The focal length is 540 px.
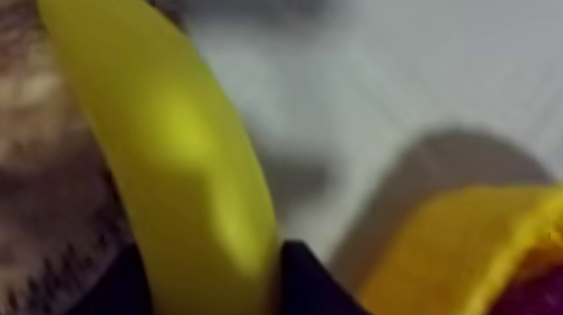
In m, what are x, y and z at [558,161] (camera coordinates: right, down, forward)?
(0.174, 0.004, 0.303)

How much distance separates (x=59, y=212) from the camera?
0.726ft

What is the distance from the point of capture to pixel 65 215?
0.222m

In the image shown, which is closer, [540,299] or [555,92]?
[540,299]

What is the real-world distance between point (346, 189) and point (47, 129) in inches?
5.70

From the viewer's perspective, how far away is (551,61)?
29.6cm

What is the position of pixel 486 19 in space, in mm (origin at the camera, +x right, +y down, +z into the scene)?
(117, -76, 280)

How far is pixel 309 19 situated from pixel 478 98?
0.348ft

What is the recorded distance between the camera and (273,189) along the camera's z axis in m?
0.253

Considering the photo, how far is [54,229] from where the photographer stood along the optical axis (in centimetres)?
22.1

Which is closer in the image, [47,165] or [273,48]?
[47,165]

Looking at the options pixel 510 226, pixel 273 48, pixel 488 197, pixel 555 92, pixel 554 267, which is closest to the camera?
pixel 510 226

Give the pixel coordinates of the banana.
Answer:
[170,142]

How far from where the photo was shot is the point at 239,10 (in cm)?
24.2

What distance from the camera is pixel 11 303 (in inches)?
8.47

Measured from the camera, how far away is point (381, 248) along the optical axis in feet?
0.891

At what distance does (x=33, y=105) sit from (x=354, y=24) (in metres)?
0.157

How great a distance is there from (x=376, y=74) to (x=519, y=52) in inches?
3.87
